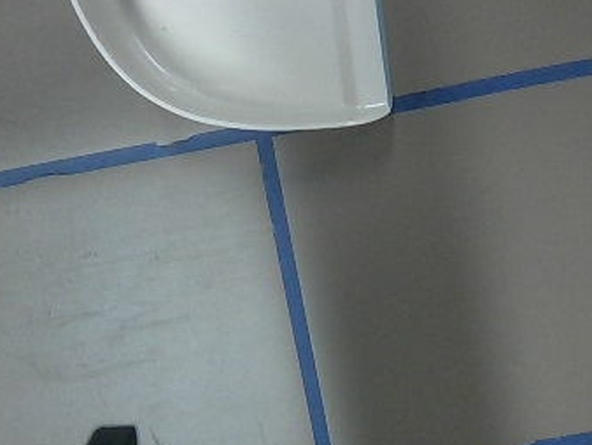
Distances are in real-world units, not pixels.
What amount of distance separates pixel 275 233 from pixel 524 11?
8.05 inches

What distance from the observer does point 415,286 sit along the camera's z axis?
0.505 metres

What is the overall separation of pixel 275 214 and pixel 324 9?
0.125m

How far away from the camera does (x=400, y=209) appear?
19.79 inches

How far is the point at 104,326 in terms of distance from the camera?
19.89 inches

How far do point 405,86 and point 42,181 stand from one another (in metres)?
0.229

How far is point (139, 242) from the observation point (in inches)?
19.79

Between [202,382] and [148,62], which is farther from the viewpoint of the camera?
[202,382]

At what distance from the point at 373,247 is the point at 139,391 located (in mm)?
172

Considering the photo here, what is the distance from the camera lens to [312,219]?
50.3 centimetres

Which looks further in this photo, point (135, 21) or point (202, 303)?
point (202, 303)

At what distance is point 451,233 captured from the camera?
50.4cm

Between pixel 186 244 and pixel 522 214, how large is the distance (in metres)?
0.210

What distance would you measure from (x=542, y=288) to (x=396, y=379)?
10.8 centimetres

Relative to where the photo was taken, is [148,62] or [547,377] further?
[547,377]

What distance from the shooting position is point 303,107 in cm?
48.0

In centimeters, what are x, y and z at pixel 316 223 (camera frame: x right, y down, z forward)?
(1.3, 0.1, 50.3)

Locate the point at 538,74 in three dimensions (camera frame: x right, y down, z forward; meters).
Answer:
(0.149, -0.091, 0.498)

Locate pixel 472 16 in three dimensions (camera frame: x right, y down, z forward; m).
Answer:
(0.108, -0.126, 0.498)

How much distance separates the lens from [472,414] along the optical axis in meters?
0.508

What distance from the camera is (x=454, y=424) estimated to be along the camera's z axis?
509 mm
